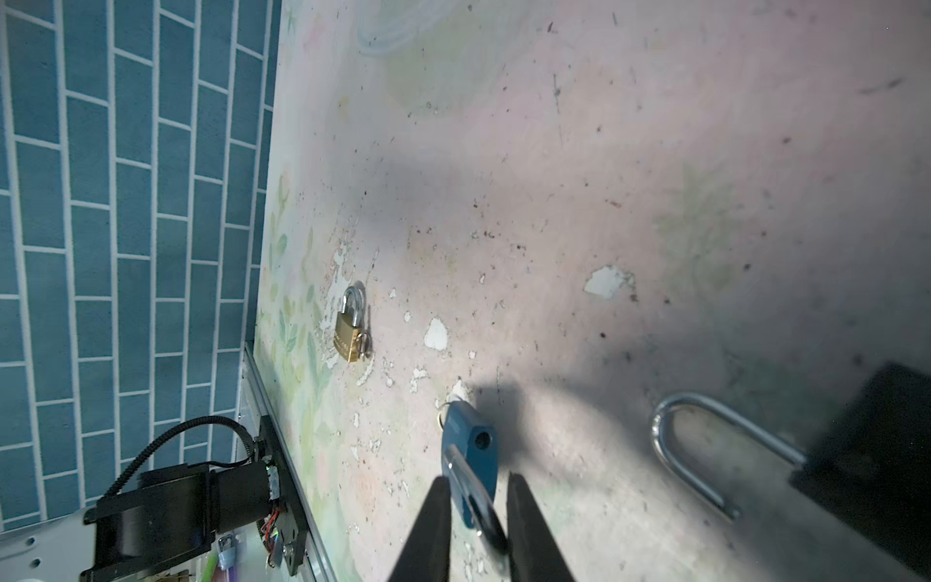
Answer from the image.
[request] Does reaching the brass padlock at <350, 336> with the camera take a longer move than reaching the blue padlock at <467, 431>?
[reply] Yes
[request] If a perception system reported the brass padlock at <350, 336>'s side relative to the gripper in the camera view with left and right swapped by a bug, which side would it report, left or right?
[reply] Right
